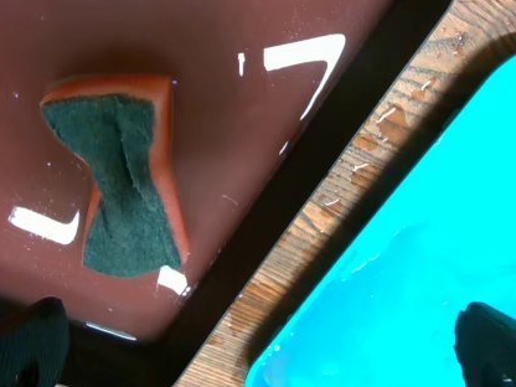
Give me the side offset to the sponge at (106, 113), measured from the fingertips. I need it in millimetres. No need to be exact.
Left: 62 mm.
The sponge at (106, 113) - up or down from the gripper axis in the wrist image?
Up.
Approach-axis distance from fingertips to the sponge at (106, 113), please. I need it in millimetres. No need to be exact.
~85 mm.
